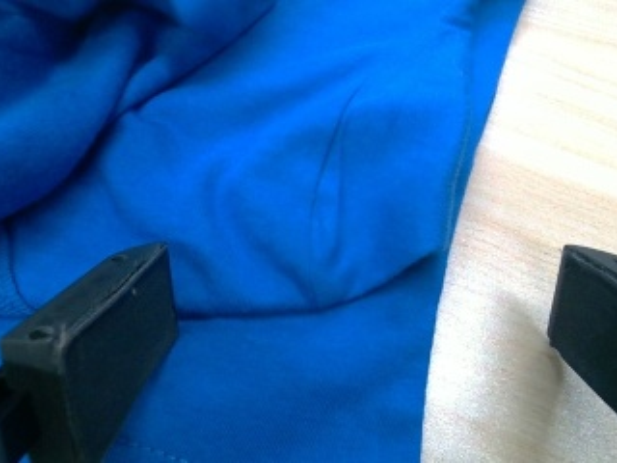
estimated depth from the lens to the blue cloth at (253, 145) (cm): 10.5
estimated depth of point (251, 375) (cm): 8.2
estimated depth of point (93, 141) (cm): 10.5
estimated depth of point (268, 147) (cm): 10.4
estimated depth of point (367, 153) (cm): 10.2
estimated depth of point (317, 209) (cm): 9.6
